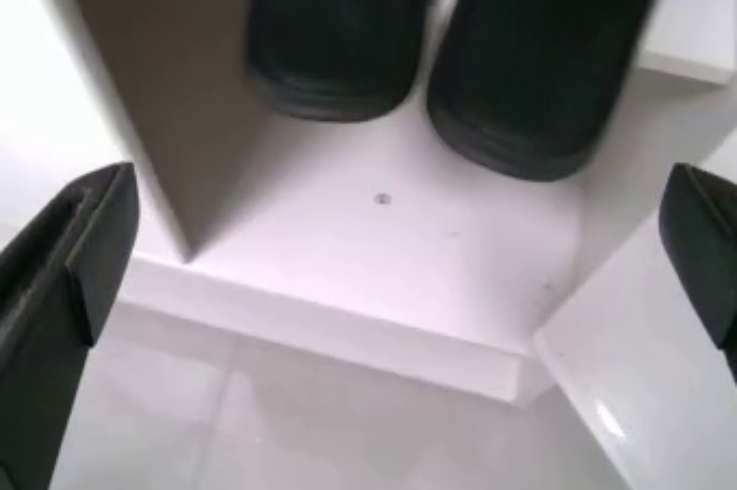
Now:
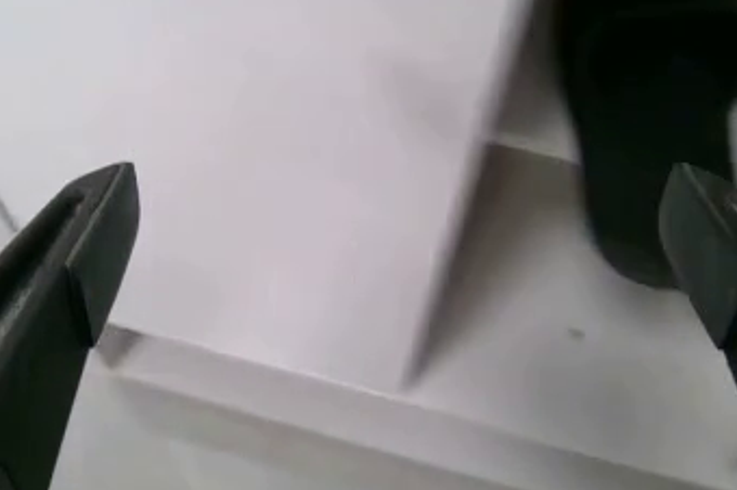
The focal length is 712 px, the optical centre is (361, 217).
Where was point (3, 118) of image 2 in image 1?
out of view
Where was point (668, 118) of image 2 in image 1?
out of view
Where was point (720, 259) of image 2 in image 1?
on the gripper
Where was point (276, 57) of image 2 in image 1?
out of view
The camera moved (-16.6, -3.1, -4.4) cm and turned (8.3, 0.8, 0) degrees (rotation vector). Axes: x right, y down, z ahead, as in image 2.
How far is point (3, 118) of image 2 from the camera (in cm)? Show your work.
Same point in image 1: out of view, so can't triangulate
Depth ≈ 35.4 cm
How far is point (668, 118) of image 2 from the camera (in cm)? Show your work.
Same point in image 1: out of view, so can't triangulate
Depth ≈ 36.5 cm
